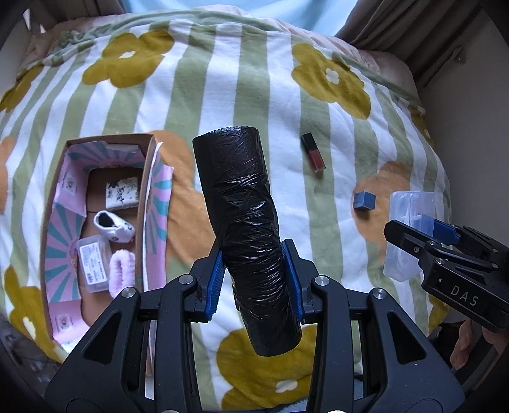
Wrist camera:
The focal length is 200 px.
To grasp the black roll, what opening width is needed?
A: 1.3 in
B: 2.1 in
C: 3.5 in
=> A
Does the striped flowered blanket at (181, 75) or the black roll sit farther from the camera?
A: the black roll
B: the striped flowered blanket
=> B
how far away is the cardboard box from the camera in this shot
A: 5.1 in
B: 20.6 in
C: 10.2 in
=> C
